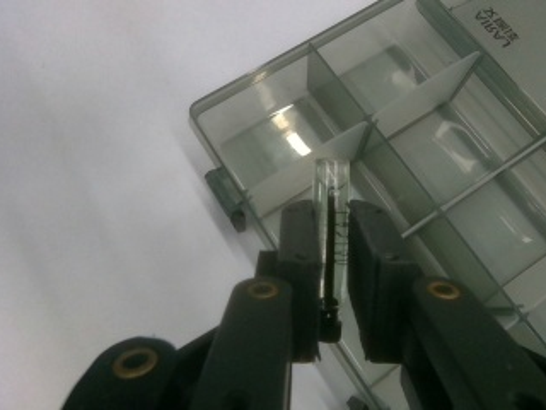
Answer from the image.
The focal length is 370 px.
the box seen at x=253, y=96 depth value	183 mm
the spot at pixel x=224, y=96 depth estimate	171 mm
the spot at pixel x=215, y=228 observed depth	193 mm
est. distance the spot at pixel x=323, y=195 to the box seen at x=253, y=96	112 mm
